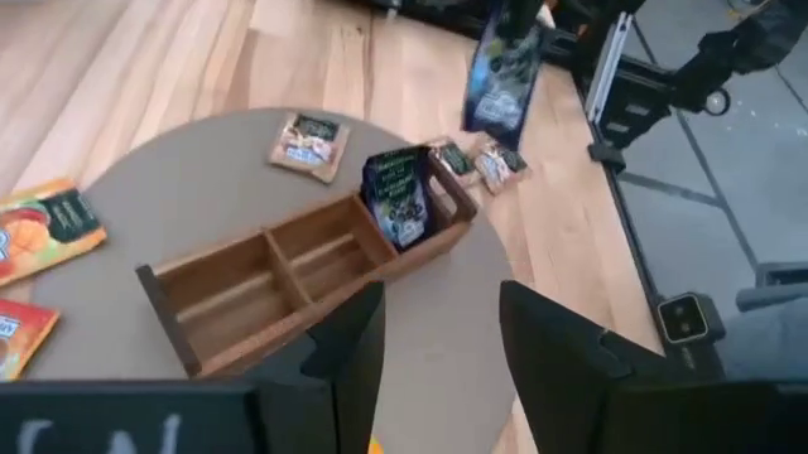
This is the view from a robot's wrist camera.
wrist-cam fingertip alignment to the held sachet at pixel column 501, row 69: 4.0 cm right, then 6.2 cm up
end effector to the held sachet at pixel column 501, row 69 axial: 13.9 cm
